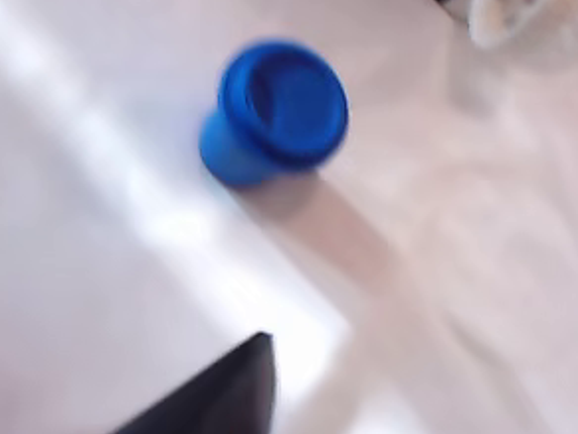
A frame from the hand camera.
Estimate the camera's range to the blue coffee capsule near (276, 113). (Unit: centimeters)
24
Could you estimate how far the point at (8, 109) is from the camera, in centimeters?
26
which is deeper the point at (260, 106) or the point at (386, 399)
point at (386, 399)
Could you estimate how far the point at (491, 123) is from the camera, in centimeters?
32
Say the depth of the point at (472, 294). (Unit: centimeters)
30
